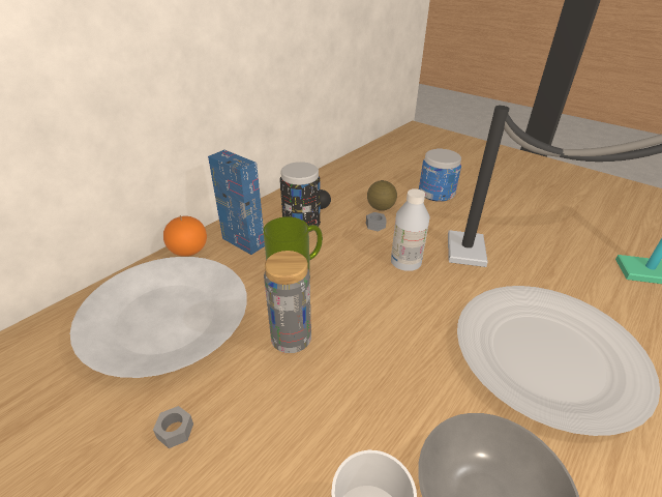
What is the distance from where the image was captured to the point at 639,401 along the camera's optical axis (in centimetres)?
54.5

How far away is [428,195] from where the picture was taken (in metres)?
0.973

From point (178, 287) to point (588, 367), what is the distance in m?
0.654

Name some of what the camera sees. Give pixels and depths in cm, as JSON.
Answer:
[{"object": "jar", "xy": [440, 174], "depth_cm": 93.3}, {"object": "bottle", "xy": [410, 232], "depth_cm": 72.6}, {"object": "ball", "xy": [382, 195], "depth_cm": 89.9}, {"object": "nut", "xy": [170, 419], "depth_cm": 52.5}]

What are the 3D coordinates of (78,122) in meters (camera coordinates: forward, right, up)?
(0.619, -0.373, 0.185)

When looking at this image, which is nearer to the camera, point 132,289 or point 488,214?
point 132,289

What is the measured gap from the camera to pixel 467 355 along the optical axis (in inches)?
23.48

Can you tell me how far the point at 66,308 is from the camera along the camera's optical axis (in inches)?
27.21

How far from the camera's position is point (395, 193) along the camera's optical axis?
913 millimetres

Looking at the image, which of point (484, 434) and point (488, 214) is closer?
point (484, 434)

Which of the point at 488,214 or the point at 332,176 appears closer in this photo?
the point at 488,214

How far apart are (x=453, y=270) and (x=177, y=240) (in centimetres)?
50.8

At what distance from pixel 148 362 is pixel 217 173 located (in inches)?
13.32

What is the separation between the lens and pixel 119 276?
2.361 ft

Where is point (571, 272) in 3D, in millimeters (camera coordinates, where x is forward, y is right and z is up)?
(777, 445, -45)

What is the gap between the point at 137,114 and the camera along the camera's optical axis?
0.682 metres

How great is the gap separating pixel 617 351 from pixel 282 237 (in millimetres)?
548

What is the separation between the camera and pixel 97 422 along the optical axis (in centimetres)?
53.0
